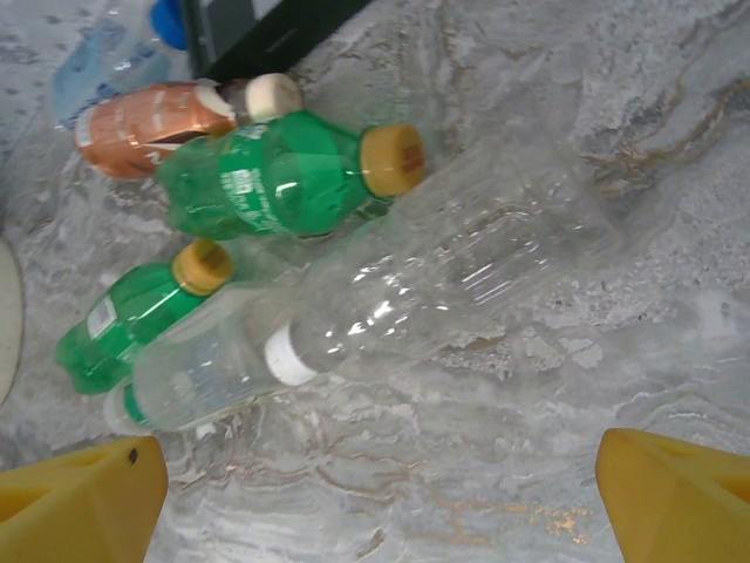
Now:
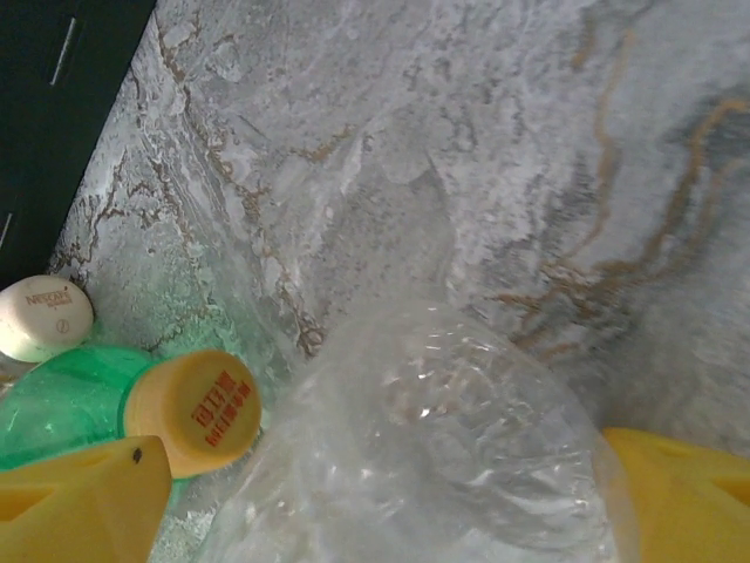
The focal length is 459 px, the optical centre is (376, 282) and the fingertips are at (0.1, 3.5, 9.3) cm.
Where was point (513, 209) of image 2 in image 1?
[616, 111]
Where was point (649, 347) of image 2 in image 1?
[657, 198]
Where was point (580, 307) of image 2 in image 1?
[629, 171]
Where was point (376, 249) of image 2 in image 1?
[526, 116]
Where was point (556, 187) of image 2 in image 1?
[644, 105]
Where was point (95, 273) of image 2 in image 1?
[315, 91]
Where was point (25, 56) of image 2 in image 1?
out of view
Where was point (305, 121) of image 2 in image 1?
[516, 34]
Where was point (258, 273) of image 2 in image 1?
[442, 115]
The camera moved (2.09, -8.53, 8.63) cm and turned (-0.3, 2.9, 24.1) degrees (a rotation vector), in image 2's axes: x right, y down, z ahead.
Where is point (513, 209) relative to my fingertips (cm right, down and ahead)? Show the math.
In image 1: (616, 111)
Lens distortion: small
Corrected for the turn = (616, 111) rotated by (0.3, -2.9, -24.1) degrees = (500, 35)
Parallax in y = 35 - 209 = -174 px
Pixels from centre = 35 - 282 = -247 px
Depth = (focal length · move down - pixels from centre · move ahead) / parallax = (459 · (-8.53) - (-247) · 8.63) / (-174) = (-3915.27 - (-2131.61)) / (-174) = -1783.66 / (-174) = 10.3 cm
Right of the camera = (x - centre x) · depth / focal length = (513 - 376) · 10.3 / 459 = 3.1 cm
Down from the camera = (y - centre y) · depth / focal length = (209 - 282) · 10.3 / 459 = -1.6 cm
Offset = (right, down, depth) - fingertips = (3.1, -1.6, 10.3) - (0.1, 3.5, 9.3) = (3.0, -5.1, 1.0) cm
Is that point where the fingertips would close? no
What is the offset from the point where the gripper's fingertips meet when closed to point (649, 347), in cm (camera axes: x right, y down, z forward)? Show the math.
In image 1: (657, 198)
Lens distortion: small
Corrected for the turn = (657, 198) rotated by (0.3, -2.9, -24.1) degrees = (570, 98)
Parallax in y = 98 - 347 = -249 px
Pixels from centre = 98 - 282 = -184 px
Depth = (focal length · move down - pixels from centre · move ahead) / parallax = (459 · (-8.53) - (-184) · 8.63) / (-249) = (-3915.27 - (-1587.92)) / (-249) = -2327.35 / (-249) = 9.3 cm
Right of the camera = (x - centre x) · depth / focal length = (649 - 376) · 9.3 / 459 = 5.5 cm
Down from the camera = (y - centre y) · depth / focal length = (347 - 282) · 9.3 / 459 = 1.3 cm
Offset = (right, down, depth) - fingertips = (5.5, 1.3, 9.3) - (0.1, 3.5, 9.3) = (5.4, -2.2, 0.0) cm
Is that point where the fingertips would close? no
